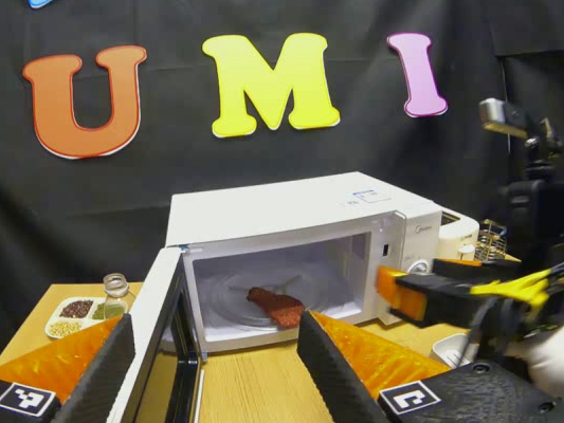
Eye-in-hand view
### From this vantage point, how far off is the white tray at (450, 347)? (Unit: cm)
43.3

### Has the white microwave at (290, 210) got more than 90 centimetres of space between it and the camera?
No.

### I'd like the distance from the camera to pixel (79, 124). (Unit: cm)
64.9

